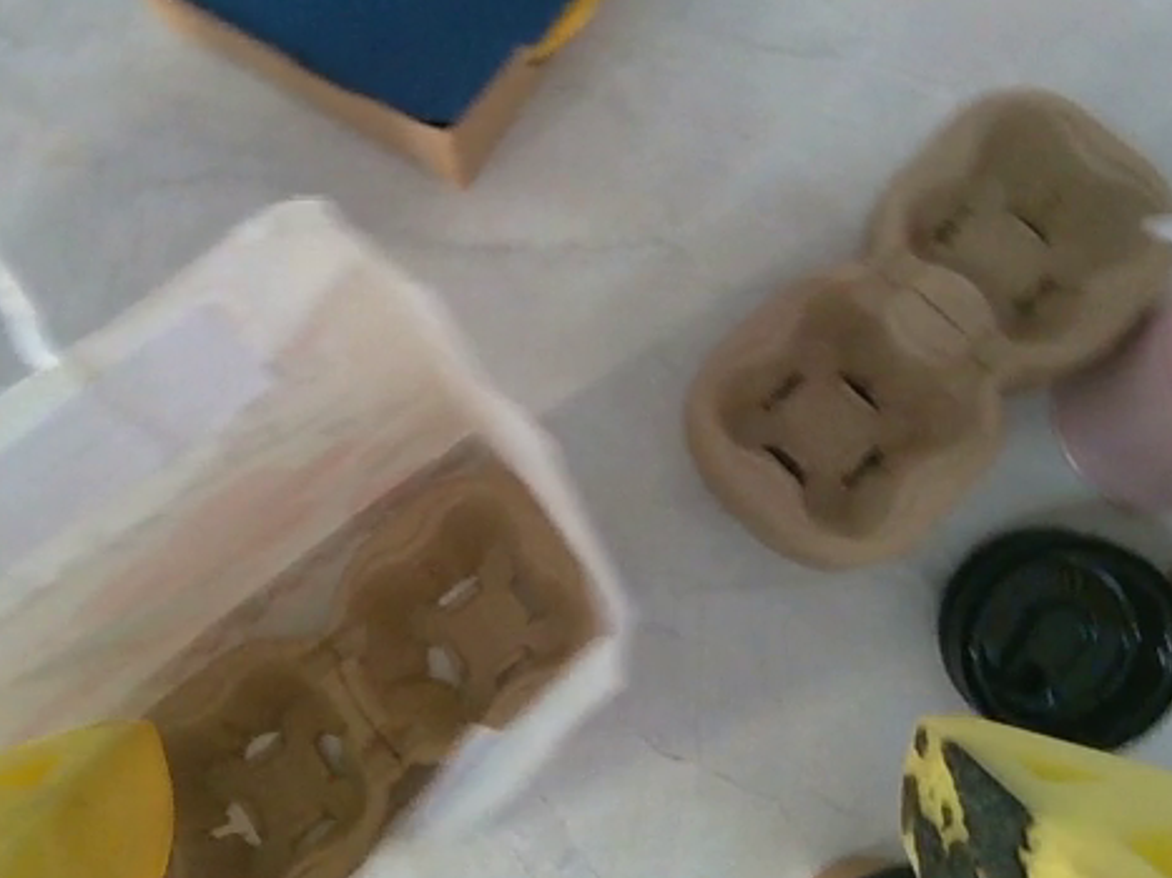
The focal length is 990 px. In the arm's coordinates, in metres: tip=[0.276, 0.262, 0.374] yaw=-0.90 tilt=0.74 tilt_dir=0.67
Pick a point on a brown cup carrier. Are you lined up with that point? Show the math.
Brown cup carrier: pixel (844, 412)
Going straight down, the gripper lands at: (539, 697)
Gap right in the picture ≈ 0.133 m
Gap up in the picture ≈ 0.116 m
Picture right, in the arm's axes = (cos(yaw), sin(yaw)) = (cos(-0.90), sin(-0.90)) = (0.622, -0.783)
Picture up, in the arm's axes = (-sin(yaw), cos(yaw)) = (0.783, 0.622)
Move = gap right × picture right + gap up × picture up = 0.133 × (0.622, -0.783) + 0.116 × (0.783, 0.622) = (0.174, -0.032) m
Goal = tip + move = (0.276, 0.262) + (0.174, -0.032) = (0.450, 0.230) m
Distance to move = √(0.174² + (-0.032)²) = 0.177 m
Lined up (within 0.02 m)? 0.177 ≥ 0.02, so no
